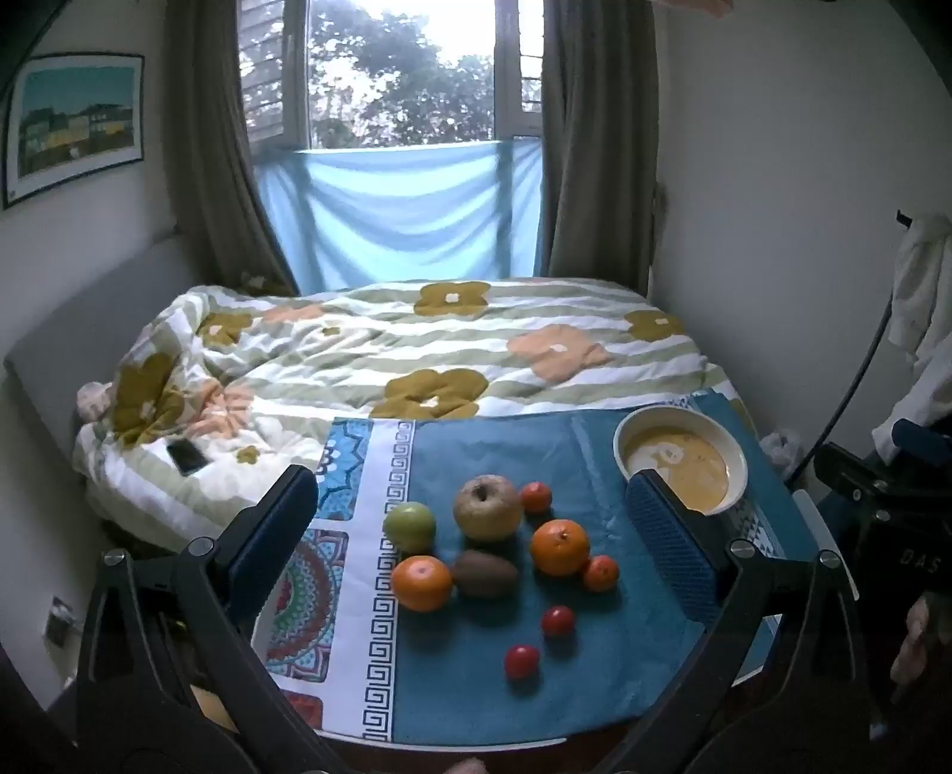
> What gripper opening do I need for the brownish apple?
69 millimeters.
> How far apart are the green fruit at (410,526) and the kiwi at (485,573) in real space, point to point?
89 millimeters.
